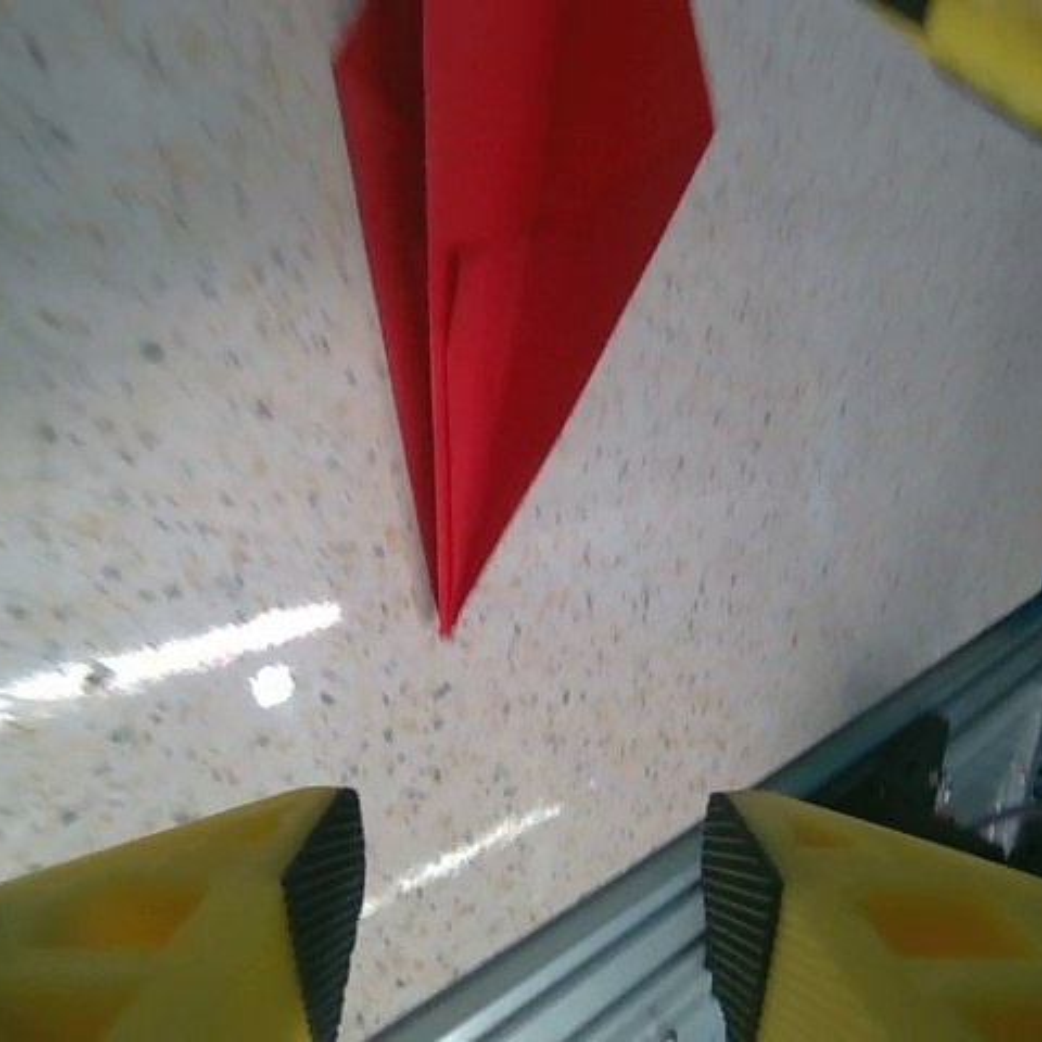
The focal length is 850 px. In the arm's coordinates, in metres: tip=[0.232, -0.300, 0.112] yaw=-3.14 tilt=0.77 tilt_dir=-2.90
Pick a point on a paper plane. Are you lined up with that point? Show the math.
Paper plane: pixel (500, 261)
Spot straight below the gripper: (175, 579)
Offset right in the image ≈ 0.078 m
Offset up in the image ≈ 0.059 m
Image right, in the arm's axes = (cos(yaw), sin(yaw)) = (cos(-3.14), sin(-3.14)) = (-1.000, -0.002)
Image up, in the arm's axes = (-sin(yaw), cos(yaw)) = (0.002, -1.000)
Move = offset right · image right + offset up · image up = 0.078 · (-1.000, -0.002) + 0.059 · (0.002, -1.000) = (-0.078, -0.059) m
New position = tip + move = (0.232, -0.300) + (-0.078, -0.059) = (0.154, -0.359) m
Length of the move = √((-0.078)² + (-0.059)²) = 0.098 m
Lined up (within 0.02 m)? 0.098 ≥ 0.02, so no
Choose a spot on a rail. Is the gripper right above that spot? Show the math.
Rail: pixel (884, 730)
Spot straight below the gripper: (175, 579)
Offset right in the image ≈ 0.334 m
Offset up in the image ≈ -0.170 m
Image right, in the arm's axes = (cos(yaw), sin(yaw)) = (cos(-3.14), sin(-3.14)) = (-1.000, -0.002)
Image up, in the arm's axes = (-sin(yaw), cos(yaw)) = (0.002, -1.000)
Move = offset right · image right + offset up · image up = 0.334 · (-1.000, -0.002) + (-0.170) · (0.002, -1.000) = (-0.334, 0.169) m
New position = tip + move = (0.232, -0.300) + (-0.334, 0.169) = (-0.102, -0.131) m
Length of the move = √((-0.334)² + 0.169²) = 0.374 m
Lined up (within 0.02 m)? 0.374 ≥ 0.02, so no
